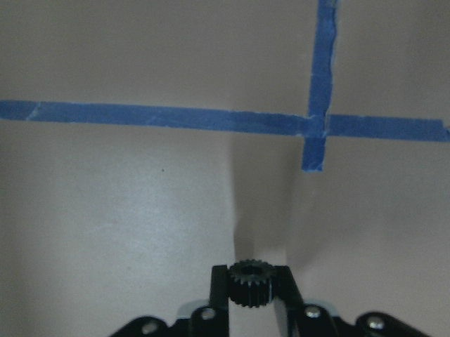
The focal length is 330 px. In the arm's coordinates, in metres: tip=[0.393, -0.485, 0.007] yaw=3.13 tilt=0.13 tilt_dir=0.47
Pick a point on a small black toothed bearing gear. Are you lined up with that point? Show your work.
Small black toothed bearing gear: pixel (252, 287)
Going straight down, the gripper lands at: (250, 286)
Offset right in the image: about 0.002 m
Offset up in the image: about 0.013 m
Image right, in the arm's axes = (cos(yaw), sin(yaw)) = (cos(3.13), sin(3.13)) = (-1.000, 0.012)
Image up, in the arm's axes = (-sin(yaw), cos(yaw)) = (-0.012, -1.000)
Move = offset right * image right + offset up * image up = 0.002 * (-1.000, 0.012) + 0.013 * (-0.012, -1.000) = (-0.002, -0.013) m
Goal = tip + move = (0.393, -0.485) + (-0.002, -0.013) = (0.391, -0.498) m
Distance to move = sqrt((-0.002)^2 + (-0.013)^2) = 0.013 m
Lined up (within 0.02 m)? 0.013 < 0.02, so yes
